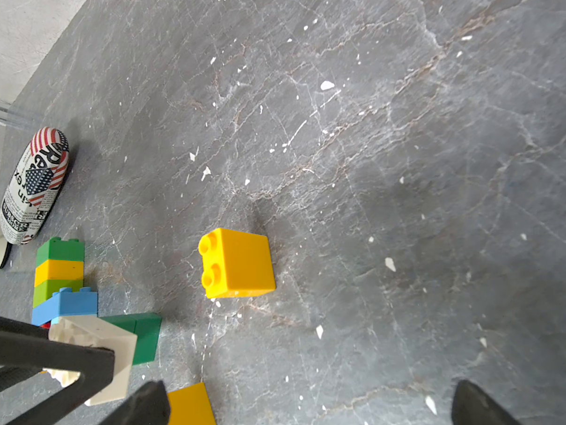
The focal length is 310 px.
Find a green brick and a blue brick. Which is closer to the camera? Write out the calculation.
Green brick: pixel (60, 250), depth ≈ 31.7 cm
Blue brick: pixel (69, 303), depth ≈ 28.2 cm
Comparison: 28.2 < 31.7
Closer: blue brick
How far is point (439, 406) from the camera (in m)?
0.130
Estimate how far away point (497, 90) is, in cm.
13.7
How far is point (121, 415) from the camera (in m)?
0.078
